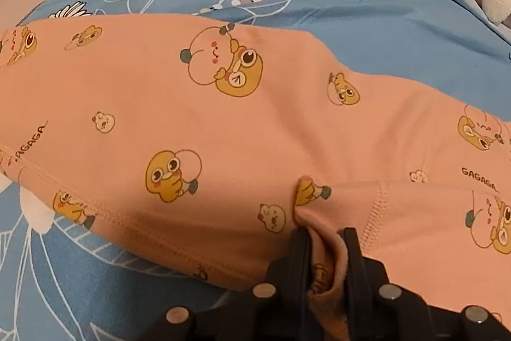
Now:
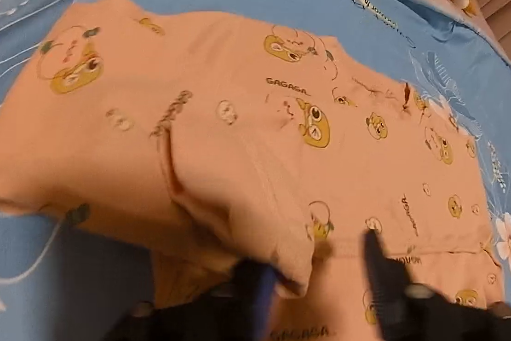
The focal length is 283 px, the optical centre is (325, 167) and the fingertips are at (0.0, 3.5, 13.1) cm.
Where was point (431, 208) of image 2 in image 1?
out of view
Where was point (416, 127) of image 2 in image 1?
out of view
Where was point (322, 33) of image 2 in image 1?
[505, 117]
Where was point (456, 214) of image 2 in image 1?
out of view
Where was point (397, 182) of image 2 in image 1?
out of view
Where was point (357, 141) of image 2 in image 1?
out of view
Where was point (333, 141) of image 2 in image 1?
out of view
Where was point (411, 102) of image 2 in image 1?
out of view
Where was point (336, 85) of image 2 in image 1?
out of view
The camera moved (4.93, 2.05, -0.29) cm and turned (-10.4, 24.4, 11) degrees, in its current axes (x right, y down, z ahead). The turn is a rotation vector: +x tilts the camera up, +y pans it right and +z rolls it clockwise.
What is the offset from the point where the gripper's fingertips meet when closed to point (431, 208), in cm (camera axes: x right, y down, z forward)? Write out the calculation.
Match in image 1: out of view, so can't triangulate
Depth ≈ 23.2 cm
Right of the camera ≈ 9.1 cm
Down from the camera ≈ 3.6 cm
From the fingertips = (right, down, depth) - fingertips = (9.1, 3.6, 23.2) - (0.0, 3.5, 13.1) = (9.1, 0.1, 10.1) cm
Between the fingers? no
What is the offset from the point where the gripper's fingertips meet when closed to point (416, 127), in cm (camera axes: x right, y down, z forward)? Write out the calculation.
Match in image 1: out of view, so can't triangulate
Depth ≈ 27.7 cm
Right of the camera ≈ 9.3 cm
Down from the camera ≈ -4.1 cm
From the fingertips = (right, down, depth) - fingertips = (9.3, -4.1, 27.7) - (0.0, 3.5, 13.1) = (9.3, -7.6, 14.6) cm
Between the fingers? no
